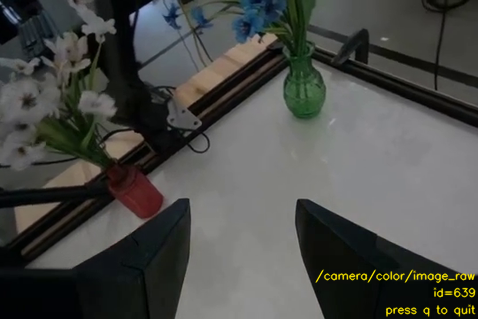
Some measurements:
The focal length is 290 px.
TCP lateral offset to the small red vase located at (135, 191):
Left 14.4 cm.
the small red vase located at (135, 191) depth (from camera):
46.4 cm.
